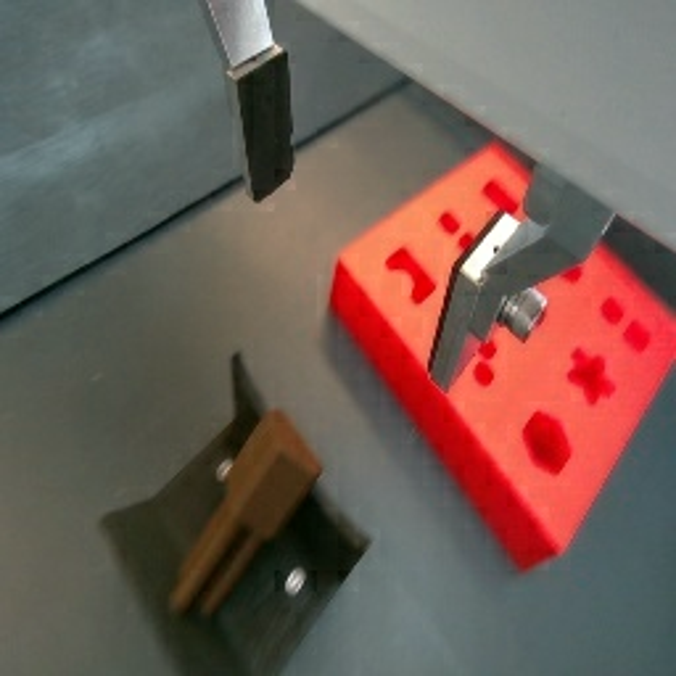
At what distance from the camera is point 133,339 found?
0.337m

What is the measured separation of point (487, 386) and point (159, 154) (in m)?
0.325

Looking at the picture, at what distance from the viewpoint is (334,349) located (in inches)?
14.32

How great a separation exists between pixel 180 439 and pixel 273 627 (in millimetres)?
121

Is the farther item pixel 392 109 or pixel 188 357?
pixel 392 109

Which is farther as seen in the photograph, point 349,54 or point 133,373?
point 349,54

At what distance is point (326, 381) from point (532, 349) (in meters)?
0.170

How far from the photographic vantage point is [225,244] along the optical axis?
0.394 m

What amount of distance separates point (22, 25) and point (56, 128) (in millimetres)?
58

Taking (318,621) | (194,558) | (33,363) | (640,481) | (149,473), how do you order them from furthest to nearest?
1. (640,481)
2. (33,363)
3. (149,473)
4. (318,621)
5. (194,558)

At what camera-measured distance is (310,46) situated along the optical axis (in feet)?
1.535

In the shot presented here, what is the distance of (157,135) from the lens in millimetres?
378

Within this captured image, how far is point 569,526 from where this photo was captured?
0.899 feet

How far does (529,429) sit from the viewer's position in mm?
322

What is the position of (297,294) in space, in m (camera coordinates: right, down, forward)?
(-0.031, -0.030, 0.383)

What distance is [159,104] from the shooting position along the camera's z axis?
0.378 metres

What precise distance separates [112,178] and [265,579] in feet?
0.929

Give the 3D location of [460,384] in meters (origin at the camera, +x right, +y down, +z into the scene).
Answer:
(0.098, 0.026, 0.309)

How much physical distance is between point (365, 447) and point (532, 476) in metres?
0.121

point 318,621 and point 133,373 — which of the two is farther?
point 133,373

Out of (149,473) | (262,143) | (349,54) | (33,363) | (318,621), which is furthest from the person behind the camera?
(349,54)

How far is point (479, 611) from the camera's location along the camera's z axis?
291 mm

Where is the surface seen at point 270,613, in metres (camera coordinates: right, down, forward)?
(-0.038, 0.133, 0.264)
